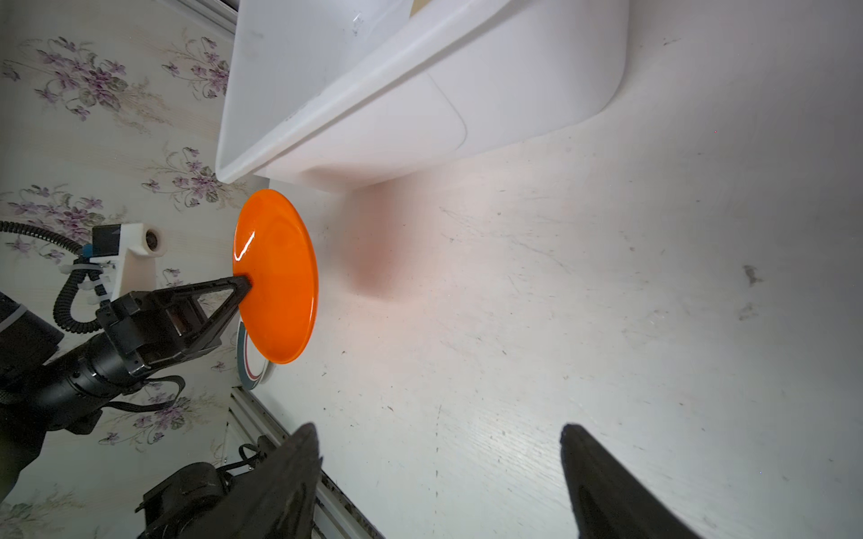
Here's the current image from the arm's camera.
move needed by the fingertips to reach the white plastic bin @ 370,92, gripper frame
Answer in millimetres.
Answer: 35 millimeters left, 94 millimeters up and 115 millimeters forward in the hand's frame.
The orange plate @ 274,253, relative to the gripper: left side or right side?
Answer: Going by the photo, left.
How far must the end effector move forward until its tips are level with the orange plate @ 274,253 in millimetres?
Answer: Something like 222 millimeters.
